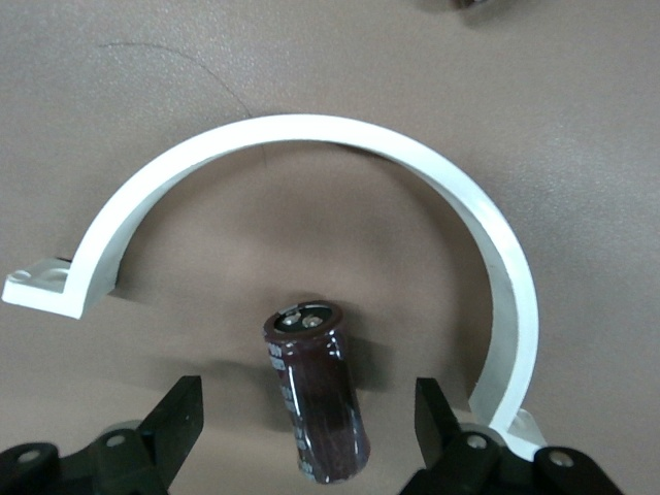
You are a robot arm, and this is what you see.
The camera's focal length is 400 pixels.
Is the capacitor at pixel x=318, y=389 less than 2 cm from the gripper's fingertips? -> No.
